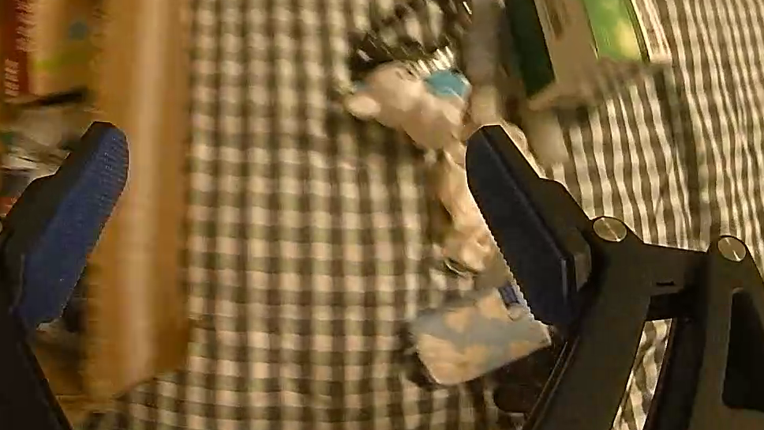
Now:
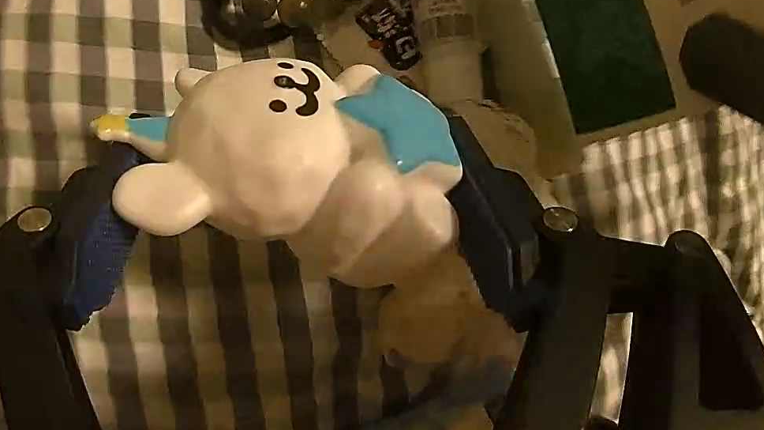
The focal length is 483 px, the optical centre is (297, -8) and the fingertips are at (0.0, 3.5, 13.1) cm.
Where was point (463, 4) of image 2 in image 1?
[497, 69]
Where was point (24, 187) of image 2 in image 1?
[265, 163]
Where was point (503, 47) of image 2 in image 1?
[521, 93]
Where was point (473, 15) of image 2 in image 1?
[503, 75]
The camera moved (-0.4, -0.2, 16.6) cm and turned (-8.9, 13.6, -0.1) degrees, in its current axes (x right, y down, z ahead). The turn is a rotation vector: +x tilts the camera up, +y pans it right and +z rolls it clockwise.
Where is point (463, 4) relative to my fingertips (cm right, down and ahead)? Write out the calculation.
Match in image 1: (497, 69)
Lens distortion: too large to triangulate
Estimated depth: about 18.1 cm
Right of the camera: about 6.5 cm
Down from the camera: about 0.5 cm
Offset = (right, down, depth) - fingertips = (6.5, 0.5, 18.1) - (0.0, 3.5, 13.1) = (6.5, -3.0, 5.0) cm
Between the fingers? no
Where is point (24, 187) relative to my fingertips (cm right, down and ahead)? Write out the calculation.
Match in image 1: (265, 163)
Lens distortion: too large to triangulate
Estimated depth: about 13.7 cm
Right of the camera: about -9.4 cm
Down from the camera: about 6.7 cm
Offset = (right, down, depth) - fingertips = (-9.4, 6.7, 13.7) - (0.0, 3.5, 13.1) = (-9.4, 3.2, 0.6) cm
Between the fingers? no
